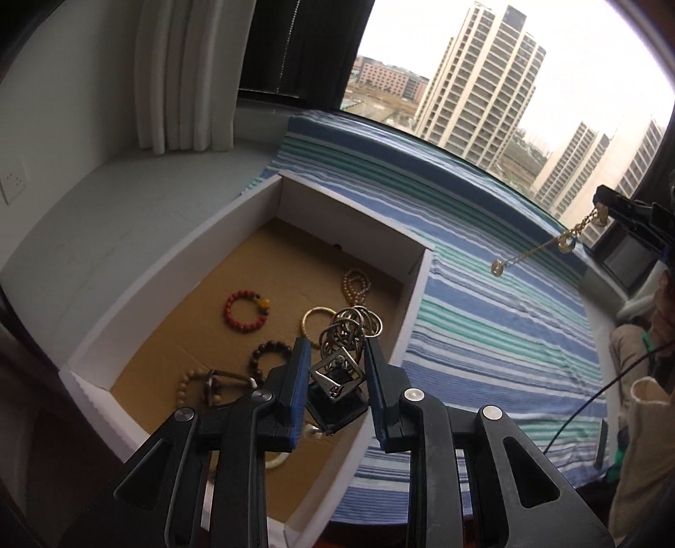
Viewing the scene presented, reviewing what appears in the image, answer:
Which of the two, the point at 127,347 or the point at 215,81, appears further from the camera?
the point at 215,81

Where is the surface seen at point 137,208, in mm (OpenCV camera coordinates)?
(-426, -154, 428)

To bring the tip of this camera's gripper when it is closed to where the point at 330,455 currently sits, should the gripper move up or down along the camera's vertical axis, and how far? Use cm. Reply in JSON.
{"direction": "down", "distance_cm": 17.7}

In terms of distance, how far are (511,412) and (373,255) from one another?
399 mm

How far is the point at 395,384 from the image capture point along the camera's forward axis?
83 millimetres

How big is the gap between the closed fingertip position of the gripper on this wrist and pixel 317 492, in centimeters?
18.8

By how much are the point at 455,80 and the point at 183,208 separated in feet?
2.725

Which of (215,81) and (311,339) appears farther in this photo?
(215,81)

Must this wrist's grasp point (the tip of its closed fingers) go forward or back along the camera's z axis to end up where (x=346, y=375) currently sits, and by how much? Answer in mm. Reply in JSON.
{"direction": "back", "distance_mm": 22}

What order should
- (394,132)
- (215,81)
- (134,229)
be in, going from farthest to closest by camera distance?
(394,132) > (215,81) > (134,229)

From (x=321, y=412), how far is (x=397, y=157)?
0.689m

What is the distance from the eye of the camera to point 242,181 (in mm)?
559

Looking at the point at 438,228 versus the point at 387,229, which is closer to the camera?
the point at 387,229

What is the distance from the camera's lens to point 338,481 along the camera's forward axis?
6.85 inches

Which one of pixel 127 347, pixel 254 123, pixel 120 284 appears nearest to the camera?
pixel 127 347

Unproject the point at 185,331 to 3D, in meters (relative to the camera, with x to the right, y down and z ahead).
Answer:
(-0.205, 0.070, 0.310)

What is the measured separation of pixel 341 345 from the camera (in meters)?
0.119

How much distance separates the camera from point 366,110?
697 mm

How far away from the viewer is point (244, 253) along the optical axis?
1.376 ft

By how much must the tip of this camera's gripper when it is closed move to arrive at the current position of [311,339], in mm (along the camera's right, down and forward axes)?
(-33, 48, 227)

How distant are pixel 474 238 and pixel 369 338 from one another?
0.680 meters

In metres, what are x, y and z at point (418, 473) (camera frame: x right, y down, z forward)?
(0.020, 0.046, 0.047)

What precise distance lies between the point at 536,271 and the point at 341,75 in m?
0.876

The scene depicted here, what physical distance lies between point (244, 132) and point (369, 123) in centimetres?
38.4

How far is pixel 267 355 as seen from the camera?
0.325 meters

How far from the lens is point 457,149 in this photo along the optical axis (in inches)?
28.24

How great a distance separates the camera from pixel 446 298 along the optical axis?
1.586 ft
